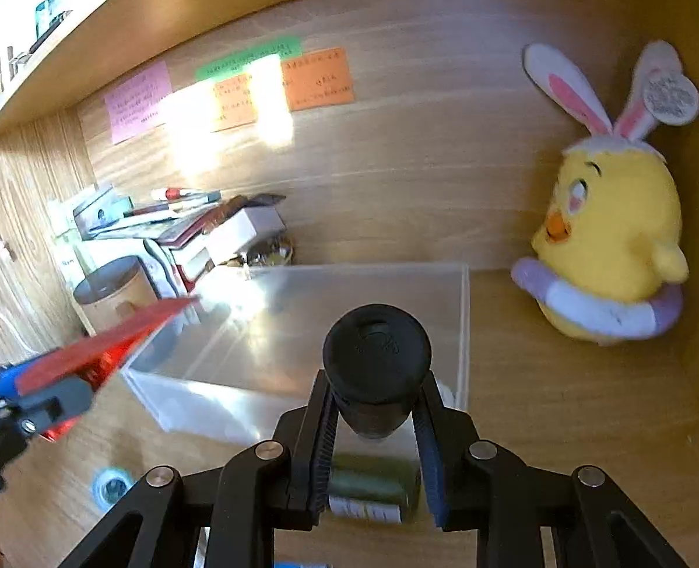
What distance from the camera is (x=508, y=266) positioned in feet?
1.311

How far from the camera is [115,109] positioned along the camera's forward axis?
16.31 inches

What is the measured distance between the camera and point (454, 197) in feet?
1.234

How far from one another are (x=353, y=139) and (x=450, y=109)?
0.361 feet

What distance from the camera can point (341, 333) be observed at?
0.090 m

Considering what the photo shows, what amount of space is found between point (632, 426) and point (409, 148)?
337 millimetres

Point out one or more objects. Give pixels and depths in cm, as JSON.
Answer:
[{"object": "black cap", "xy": [378, 349], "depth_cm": 8.7}, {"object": "greenish bottle", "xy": [372, 480], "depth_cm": 18.0}]

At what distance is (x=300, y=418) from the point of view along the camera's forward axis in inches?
3.63

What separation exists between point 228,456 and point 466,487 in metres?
0.244

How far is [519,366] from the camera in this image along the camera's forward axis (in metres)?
0.275

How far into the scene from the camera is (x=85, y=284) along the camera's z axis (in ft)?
1.064

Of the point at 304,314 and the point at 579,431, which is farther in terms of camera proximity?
the point at 304,314

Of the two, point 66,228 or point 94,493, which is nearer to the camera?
point 94,493

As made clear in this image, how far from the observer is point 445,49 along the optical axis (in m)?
0.293

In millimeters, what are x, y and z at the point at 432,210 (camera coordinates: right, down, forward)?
(93, -83, 391)

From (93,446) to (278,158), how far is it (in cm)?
38.4

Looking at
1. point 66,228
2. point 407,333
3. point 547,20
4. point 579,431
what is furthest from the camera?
point 66,228

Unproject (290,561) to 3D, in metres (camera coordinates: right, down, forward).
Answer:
(-0.040, 0.171, 0.172)
